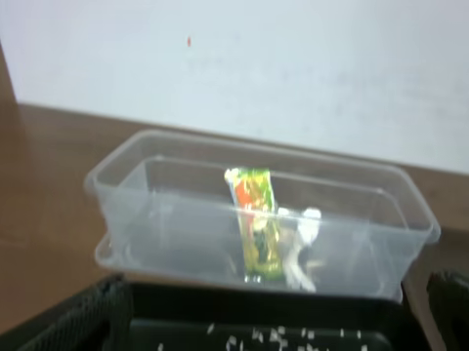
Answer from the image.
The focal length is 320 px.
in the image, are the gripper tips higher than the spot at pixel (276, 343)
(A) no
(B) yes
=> (B) yes
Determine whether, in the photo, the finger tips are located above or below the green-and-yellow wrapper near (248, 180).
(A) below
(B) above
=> (A) below
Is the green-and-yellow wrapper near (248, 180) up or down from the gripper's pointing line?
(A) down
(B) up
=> (A) down
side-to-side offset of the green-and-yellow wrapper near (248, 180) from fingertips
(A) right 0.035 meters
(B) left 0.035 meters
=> (B) left 0.035 meters
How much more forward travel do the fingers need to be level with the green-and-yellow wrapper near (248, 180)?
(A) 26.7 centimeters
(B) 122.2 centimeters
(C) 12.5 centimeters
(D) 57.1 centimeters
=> (A) 26.7 centimeters
